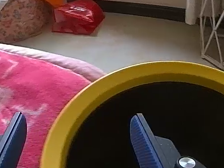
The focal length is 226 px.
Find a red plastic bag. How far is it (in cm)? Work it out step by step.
Location: (78, 16)
Opposite edges: (54, 13), (104, 19)
Span in the image = sqrt((104 - 54)**2 + (19 - 13)**2) = 50 px
Real span ~ 35.0 cm
Depth = focal length * real span / span in the image = 226 * 35.0 / 50 = 158.2 cm
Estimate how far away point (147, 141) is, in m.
0.093
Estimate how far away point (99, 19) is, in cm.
155.7
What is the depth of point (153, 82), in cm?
27.8
